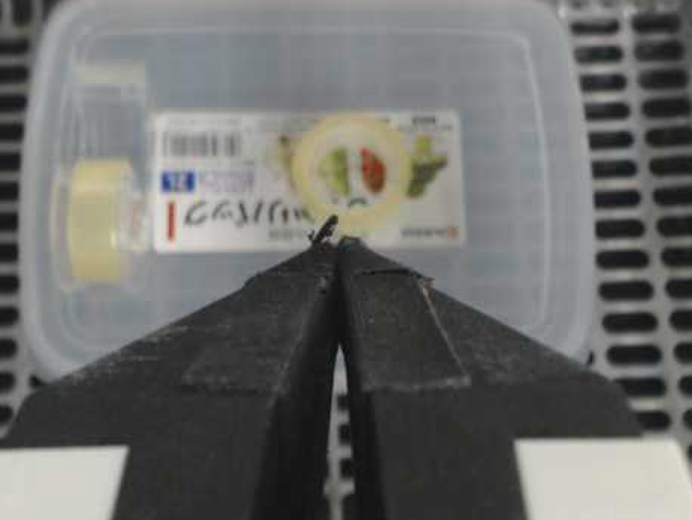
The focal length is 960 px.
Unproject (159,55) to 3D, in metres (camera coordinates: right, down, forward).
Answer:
(-0.072, -0.079, 0.370)

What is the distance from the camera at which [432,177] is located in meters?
0.357

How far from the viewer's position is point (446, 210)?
1.162 feet

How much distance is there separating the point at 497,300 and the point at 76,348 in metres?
0.149

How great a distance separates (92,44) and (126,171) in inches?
2.66

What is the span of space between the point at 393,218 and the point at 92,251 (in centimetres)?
10.7

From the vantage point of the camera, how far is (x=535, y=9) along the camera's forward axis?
376mm

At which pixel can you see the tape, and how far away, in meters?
(95, 221), 0.316 meters

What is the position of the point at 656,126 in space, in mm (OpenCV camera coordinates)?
(131, -56, 400)

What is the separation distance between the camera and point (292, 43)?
372 mm

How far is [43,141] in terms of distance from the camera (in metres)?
0.349

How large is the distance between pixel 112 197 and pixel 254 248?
0.182ft

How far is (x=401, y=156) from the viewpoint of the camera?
1.175ft

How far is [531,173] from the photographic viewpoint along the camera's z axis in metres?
0.359

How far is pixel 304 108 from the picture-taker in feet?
1.199
